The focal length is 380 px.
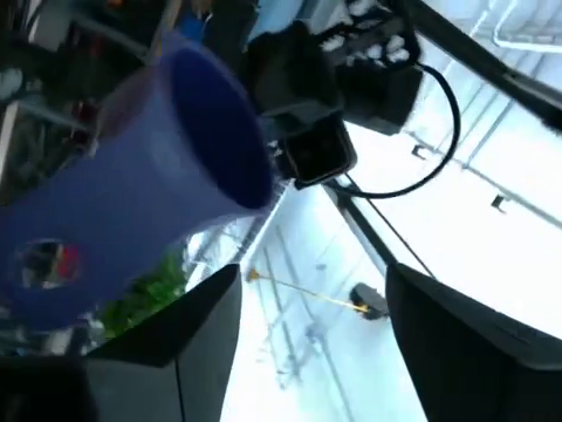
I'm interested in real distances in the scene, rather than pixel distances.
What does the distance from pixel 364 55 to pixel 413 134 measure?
3640mm

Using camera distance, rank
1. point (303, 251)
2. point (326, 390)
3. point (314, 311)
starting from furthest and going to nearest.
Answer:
point (303, 251), point (314, 311), point (326, 390)

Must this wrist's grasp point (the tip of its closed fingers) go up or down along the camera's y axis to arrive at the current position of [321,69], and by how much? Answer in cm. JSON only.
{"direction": "up", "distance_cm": 11.0}

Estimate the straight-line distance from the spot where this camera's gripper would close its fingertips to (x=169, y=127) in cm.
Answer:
6.5

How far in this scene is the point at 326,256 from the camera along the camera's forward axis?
3.91m

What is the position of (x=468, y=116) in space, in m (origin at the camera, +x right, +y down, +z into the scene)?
(1.670, -0.836, 3.372)

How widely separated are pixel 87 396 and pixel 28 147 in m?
4.10

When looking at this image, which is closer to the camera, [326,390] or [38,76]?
[38,76]

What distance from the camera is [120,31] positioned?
2599 millimetres

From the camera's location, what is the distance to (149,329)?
0.220 feet

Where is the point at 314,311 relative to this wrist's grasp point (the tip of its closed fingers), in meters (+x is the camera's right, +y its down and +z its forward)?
(0.329, 0.997, 3.728)

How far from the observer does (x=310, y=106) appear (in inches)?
9.80

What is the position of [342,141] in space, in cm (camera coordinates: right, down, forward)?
(4.9, -5.5, 30.1)

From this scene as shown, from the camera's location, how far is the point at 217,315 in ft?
0.25

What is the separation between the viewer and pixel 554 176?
8.569 ft

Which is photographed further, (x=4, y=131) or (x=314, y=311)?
(x=314, y=311)

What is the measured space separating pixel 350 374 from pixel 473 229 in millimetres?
1544

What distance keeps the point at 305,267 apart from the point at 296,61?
3.99m

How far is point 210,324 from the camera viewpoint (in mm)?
73

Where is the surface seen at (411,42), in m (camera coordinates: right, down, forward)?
(0.087, -0.112, 0.252)

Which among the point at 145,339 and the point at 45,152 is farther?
the point at 45,152

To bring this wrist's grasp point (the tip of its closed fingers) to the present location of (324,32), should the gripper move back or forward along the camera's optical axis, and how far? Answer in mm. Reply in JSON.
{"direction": "forward", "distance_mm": 142}

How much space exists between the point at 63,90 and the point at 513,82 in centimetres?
79.3

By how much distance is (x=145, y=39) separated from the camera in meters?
2.60

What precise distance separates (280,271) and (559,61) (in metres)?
3.26

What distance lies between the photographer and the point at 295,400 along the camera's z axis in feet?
11.82

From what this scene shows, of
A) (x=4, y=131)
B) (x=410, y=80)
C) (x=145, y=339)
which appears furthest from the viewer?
(x=4, y=131)
